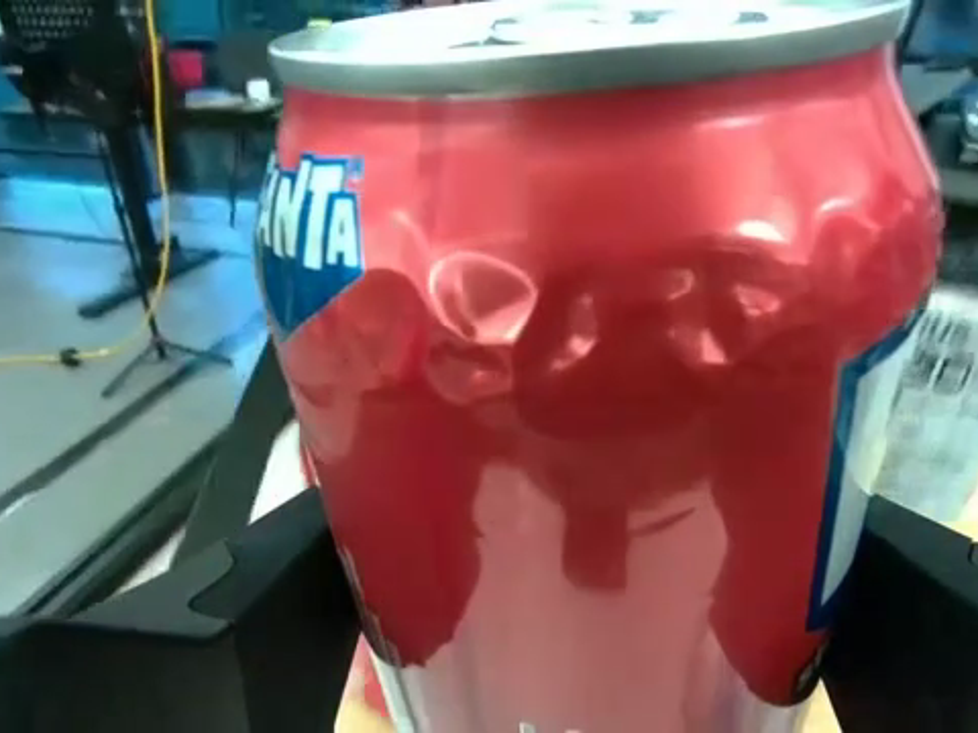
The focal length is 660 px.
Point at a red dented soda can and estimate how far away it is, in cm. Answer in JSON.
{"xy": [598, 347], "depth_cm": 5.0}
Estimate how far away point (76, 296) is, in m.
2.664
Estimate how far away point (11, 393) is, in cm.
204.1
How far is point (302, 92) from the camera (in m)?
0.056
